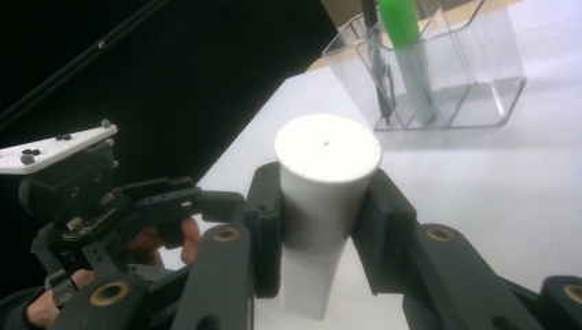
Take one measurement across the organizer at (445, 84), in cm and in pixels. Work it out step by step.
Actual size ≈ 8.8 cm
Edges: (420, 22), (429, 128)
Size in the image = √((429 - 420)² + (128 - 22)²) = 106 px
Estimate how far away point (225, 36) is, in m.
1.31
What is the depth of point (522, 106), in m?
0.23
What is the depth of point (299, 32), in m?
1.39
